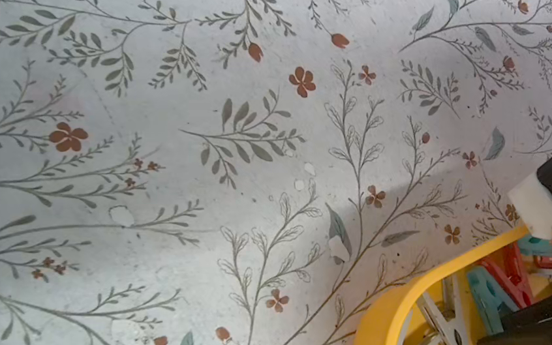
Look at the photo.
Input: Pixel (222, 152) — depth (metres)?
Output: 0.258
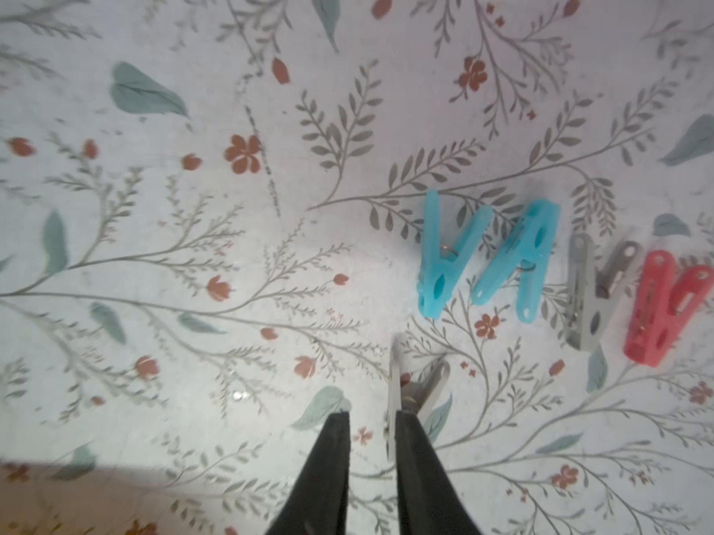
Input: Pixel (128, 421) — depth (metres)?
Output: 0.162
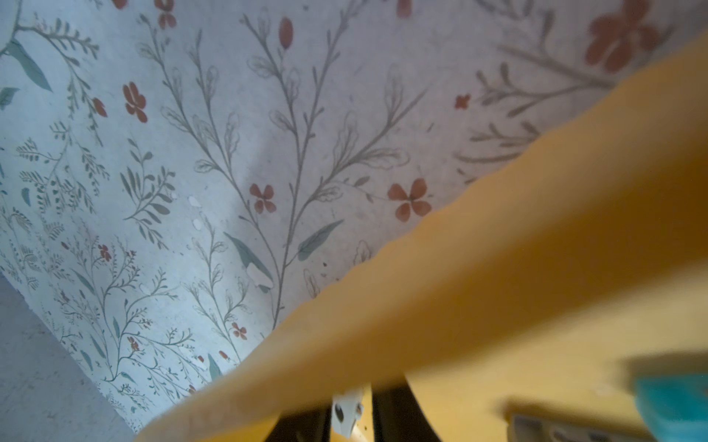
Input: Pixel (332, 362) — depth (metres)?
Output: 0.090
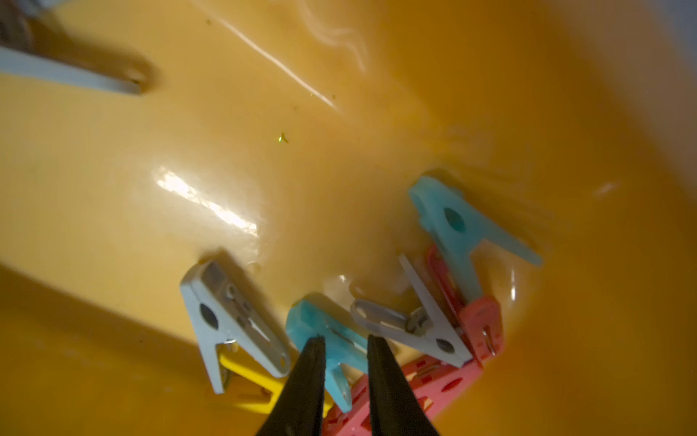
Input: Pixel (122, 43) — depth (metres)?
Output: 0.070
